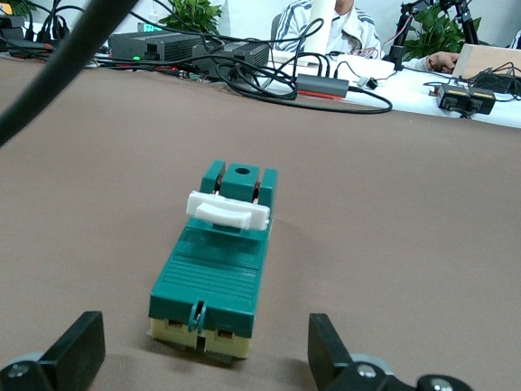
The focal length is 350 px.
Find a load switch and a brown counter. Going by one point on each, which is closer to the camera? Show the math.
Load switch: at (216, 259), depth ≈ 16.3 cm
Brown counter: at (412, 219), depth ≈ 26.9 cm
Depths: 16.3 < 26.9
Closer to the camera: load switch
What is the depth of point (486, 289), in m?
0.205
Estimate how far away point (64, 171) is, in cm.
29.1
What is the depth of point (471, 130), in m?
0.510
